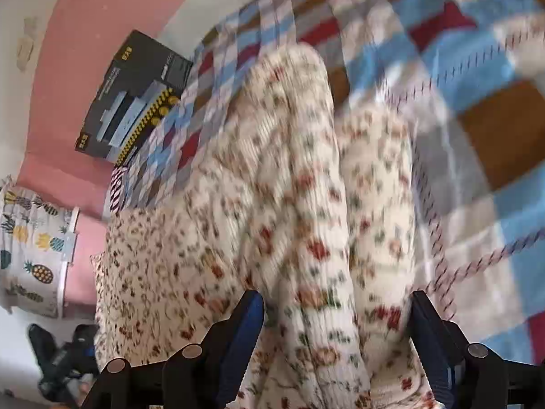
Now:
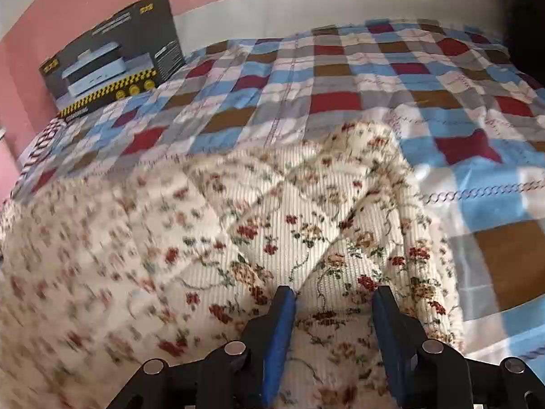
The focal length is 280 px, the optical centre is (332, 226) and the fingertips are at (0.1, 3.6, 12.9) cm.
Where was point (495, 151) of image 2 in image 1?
[468, 16]
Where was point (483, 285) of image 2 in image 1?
[471, 170]
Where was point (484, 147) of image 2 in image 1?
[456, 17]
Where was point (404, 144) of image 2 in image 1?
[379, 51]
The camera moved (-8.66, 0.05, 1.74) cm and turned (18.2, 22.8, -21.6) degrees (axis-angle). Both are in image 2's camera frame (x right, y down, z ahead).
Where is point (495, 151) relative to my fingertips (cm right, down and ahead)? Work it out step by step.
Match in image 1: (468, 16)
Lens distortion: too large to triangulate
Depth ≈ 25.4 cm
Right of the camera ≈ 17.3 cm
Down from the camera ≈ -8.0 cm
From the fingertips = (right, down, depth) − fingertips = (17.3, -8.0, 25.4) − (0.1, 3.6, 12.9) = (17.2, -11.6, 12.5) cm
Between the fingers? no
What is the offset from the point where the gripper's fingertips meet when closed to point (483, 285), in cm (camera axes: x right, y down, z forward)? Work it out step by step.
Match in image 1: (471, 170)
Lens distortion: significant, but it mostly cancels in the depth
Corrected for the turn = (471, 170) rotated by (-18.2, -22.8, 21.6) degrees = (345, 290)
Disparity in x = 345 − 483 = -138 px
Pixels from centre = 345 − 332 = 13 px
Depth = (focal length × move right − pixels from centre × move ahead) ÷ disparity = (280 × (-8.66) − 13 × 1.74) ÷ (-138) = (-2424.8 − 22.62) ÷ (-138) = -2447.42 ÷ (-138) = 17.7 cm
Right of the camera ≈ 10.9 cm
Down from the camera ≈ 4.3 cm
From the fingertips = (right, down, depth) − fingertips = (10.9, 4.3, 17.7) − (0.1, 3.6, 12.9) = (10.8, 0.7, 4.8) cm
Between the fingers? no
